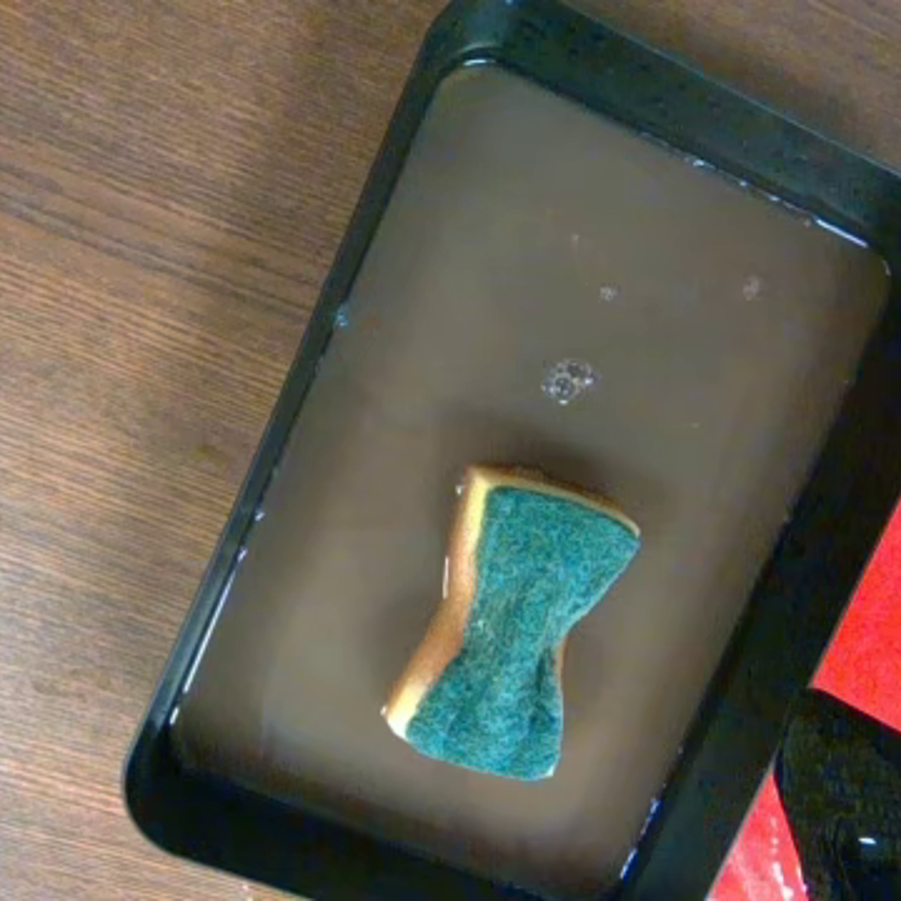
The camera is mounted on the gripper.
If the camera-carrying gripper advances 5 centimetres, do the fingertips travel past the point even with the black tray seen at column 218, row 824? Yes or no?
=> No
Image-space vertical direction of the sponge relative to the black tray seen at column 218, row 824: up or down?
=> Up
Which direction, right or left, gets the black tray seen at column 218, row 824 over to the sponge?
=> Right
